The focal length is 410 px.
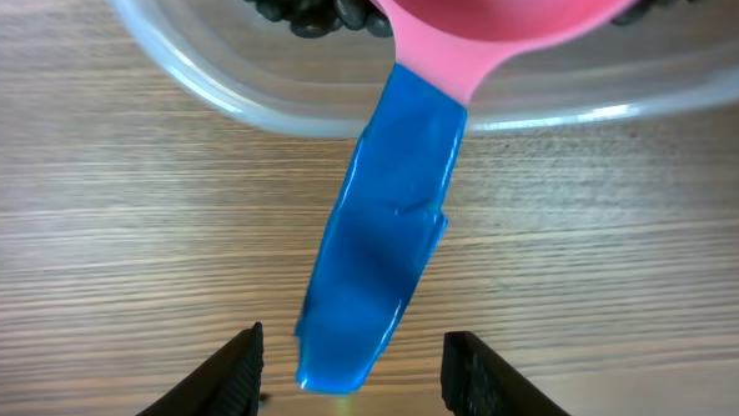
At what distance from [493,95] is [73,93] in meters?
0.167

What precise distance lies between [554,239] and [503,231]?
30 mm

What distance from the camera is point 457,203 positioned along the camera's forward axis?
0.654 feet

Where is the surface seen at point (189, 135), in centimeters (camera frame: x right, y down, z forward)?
(-7.6, -3.0, 16.7)

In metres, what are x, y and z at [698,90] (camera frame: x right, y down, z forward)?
(0.139, -0.050, 0.172)

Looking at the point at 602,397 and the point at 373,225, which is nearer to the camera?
the point at 373,225

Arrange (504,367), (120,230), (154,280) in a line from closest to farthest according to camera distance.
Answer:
(504,367) → (120,230) → (154,280)

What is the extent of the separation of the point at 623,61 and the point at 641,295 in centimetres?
15.9

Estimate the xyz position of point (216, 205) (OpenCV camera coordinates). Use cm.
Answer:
(-7.2, -0.1, 19.0)

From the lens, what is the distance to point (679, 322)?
10.78 inches

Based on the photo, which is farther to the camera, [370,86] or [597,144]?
[597,144]

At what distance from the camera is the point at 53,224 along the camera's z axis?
0.621 feet

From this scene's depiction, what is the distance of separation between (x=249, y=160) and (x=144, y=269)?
92 millimetres

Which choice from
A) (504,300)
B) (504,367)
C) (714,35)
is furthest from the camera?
(504,300)

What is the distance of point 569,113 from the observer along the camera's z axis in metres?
0.174

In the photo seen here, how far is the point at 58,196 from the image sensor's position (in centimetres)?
18.0

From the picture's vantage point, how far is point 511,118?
0.174m

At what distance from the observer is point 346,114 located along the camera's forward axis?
0.167 metres

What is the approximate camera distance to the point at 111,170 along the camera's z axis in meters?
0.174

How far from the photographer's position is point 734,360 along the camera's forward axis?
0.307 meters

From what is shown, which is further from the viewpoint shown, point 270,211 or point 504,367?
point 270,211

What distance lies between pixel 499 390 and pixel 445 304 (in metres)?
0.181
